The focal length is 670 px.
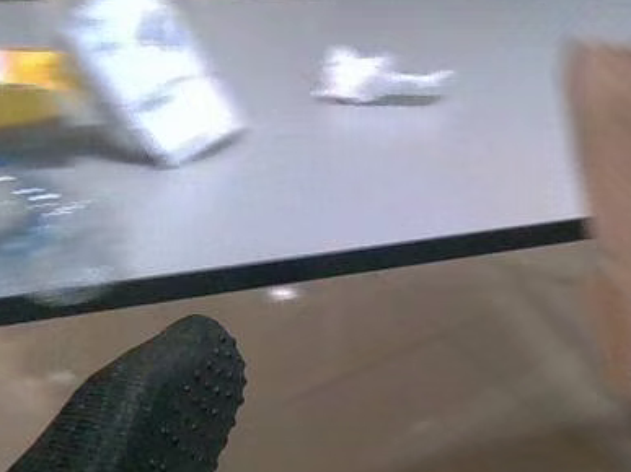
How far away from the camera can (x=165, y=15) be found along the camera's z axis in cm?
41.7

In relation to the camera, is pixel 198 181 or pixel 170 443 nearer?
pixel 170 443

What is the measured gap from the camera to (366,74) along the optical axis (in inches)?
20.28

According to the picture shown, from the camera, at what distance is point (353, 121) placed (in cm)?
47.0

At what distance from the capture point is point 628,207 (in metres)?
0.26

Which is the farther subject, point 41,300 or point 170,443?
point 41,300

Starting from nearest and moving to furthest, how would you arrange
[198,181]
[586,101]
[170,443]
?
[170,443], [586,101], [198,181]

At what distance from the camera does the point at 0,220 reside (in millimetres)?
298

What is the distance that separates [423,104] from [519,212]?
174 millimetres

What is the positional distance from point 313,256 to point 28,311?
0.416 feet

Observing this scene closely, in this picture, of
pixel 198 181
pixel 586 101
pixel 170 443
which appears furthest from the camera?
pixel 198 181

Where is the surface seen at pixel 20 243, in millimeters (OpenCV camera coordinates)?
(-124, 4, 300)

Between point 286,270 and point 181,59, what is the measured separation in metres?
0.16

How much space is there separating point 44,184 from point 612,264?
24.5 centimetres

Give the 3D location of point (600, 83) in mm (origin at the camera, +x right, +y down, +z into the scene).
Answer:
(121, -65, 276)

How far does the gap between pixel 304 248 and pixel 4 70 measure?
0.726 feet

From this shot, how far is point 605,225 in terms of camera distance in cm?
26.2

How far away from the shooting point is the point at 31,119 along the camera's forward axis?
0.39 metres

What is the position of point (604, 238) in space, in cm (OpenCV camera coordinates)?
(11.7, 0.1, 26.0)

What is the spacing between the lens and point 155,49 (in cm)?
40.2

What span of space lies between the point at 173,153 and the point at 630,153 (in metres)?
0.25

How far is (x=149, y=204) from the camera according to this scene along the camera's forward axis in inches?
14.65
